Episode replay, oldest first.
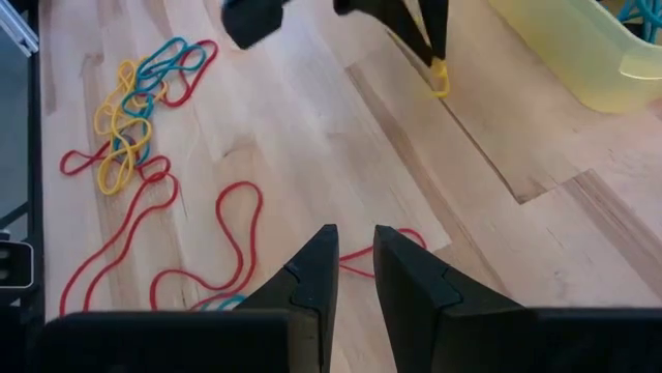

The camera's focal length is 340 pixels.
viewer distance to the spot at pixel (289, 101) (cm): 27.3
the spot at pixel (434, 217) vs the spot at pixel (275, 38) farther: spot at pixel (275, 38)
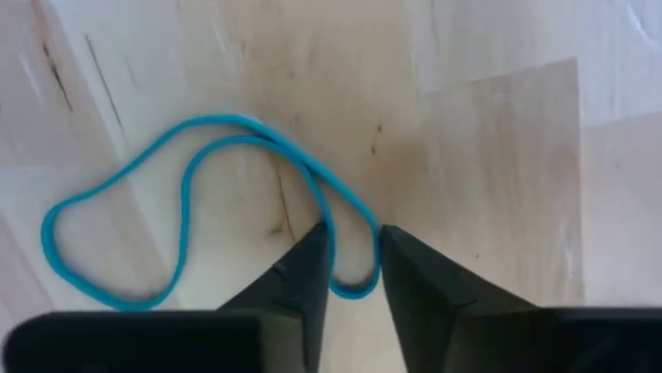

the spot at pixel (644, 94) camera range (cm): 7.4
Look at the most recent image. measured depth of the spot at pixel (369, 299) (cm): 9.3
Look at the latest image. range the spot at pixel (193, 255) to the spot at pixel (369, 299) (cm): 4.9
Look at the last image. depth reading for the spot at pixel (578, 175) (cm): 8.0
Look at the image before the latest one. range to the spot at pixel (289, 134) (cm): 26.3
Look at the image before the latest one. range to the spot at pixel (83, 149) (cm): 34.0
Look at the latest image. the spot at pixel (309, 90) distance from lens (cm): 7.4
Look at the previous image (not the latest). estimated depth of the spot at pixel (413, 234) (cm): 20.8
